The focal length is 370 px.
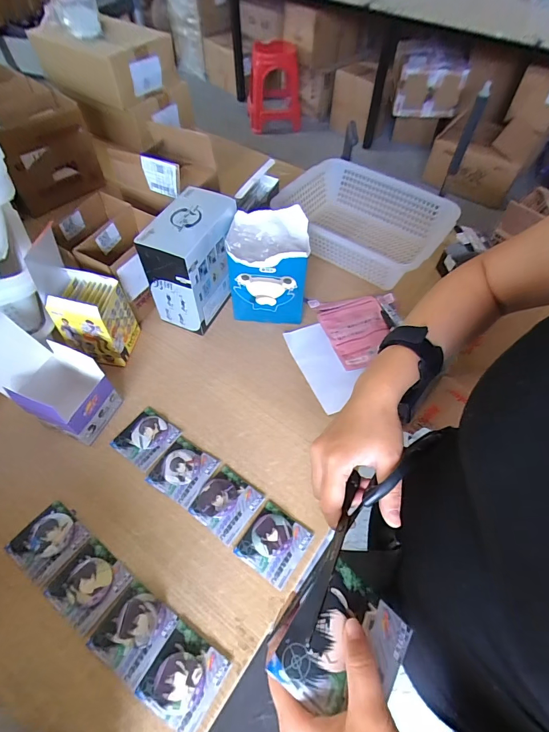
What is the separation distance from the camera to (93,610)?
0.479 metres

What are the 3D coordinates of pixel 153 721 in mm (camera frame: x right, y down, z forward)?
(-140, 409, 428)

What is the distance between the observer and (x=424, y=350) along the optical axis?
0.348 m

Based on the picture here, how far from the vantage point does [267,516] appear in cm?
53.5

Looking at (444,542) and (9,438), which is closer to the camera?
(444,542)

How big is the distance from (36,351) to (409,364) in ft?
1.818

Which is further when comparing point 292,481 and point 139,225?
point 139,225

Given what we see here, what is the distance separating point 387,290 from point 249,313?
0.307 meters

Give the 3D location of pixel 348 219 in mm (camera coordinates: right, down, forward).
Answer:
(189, -374, 948)

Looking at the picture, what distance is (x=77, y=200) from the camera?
1.010 m

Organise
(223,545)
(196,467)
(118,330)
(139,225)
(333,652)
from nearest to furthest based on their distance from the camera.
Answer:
(333,652) → (223,545) → (196,467) → (118,330) → (139,225)

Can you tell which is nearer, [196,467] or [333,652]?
[333,652]

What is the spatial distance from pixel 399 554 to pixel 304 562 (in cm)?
23.4

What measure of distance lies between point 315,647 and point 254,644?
11.51 inches

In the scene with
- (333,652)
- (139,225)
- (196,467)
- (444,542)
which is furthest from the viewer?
(139,225)

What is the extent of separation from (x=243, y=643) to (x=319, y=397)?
37.0cm

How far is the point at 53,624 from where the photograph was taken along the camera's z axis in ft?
1.562

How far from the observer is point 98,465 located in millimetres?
588

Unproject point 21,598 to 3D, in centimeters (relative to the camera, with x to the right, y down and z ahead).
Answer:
(-33.5, 30.8, 49.3)

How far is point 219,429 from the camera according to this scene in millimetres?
626

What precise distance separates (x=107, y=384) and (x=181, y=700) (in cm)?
42.4

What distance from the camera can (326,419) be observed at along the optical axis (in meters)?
0.636

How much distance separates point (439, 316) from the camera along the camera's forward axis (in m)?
0.361
